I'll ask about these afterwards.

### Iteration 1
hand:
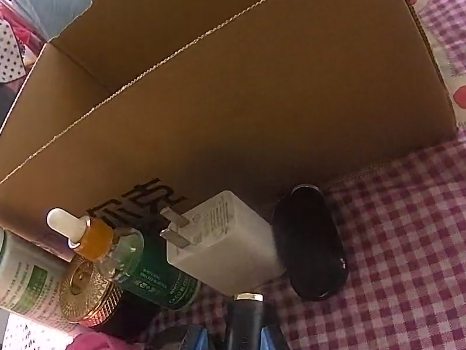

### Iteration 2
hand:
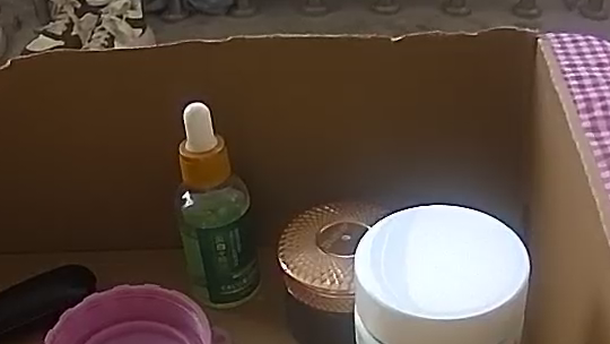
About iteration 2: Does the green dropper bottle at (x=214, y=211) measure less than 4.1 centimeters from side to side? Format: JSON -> {"answer": true}
